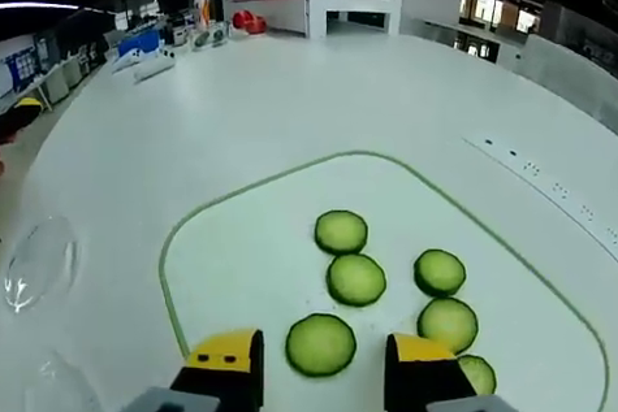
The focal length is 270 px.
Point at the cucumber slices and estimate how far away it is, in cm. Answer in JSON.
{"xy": [357, 278], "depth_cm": 14.3}
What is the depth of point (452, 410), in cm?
5.2
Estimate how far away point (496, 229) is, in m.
0.180
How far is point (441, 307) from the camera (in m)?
0.129
